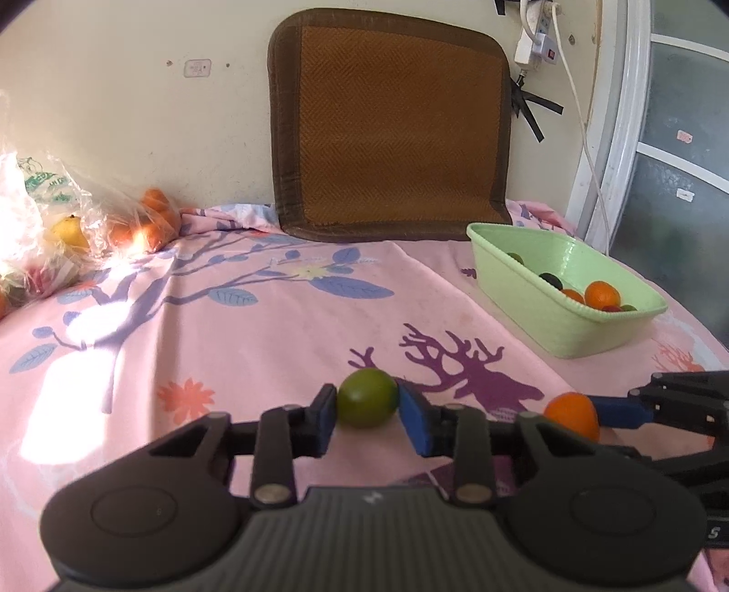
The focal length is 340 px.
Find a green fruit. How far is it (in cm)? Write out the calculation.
Position in the image: (368, 393)
Opposite edges: (367, 368), (367, 427)
Apparent size = 427 - 368 = 59 px
Real size ≈ 2.6 cm
Distance = focal length · real size / apparent size = 340 · 2.6 / 59 = 15.0 cm
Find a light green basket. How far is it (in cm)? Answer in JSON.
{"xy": [570, 329], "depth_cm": 20.2}
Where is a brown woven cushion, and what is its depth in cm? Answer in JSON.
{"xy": [391, 116], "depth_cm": 40.0}
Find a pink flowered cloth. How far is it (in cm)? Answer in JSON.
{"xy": [239, 321], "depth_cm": 21.5}
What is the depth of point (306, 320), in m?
0.226
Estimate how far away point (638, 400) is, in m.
0.134
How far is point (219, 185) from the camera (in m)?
0.380
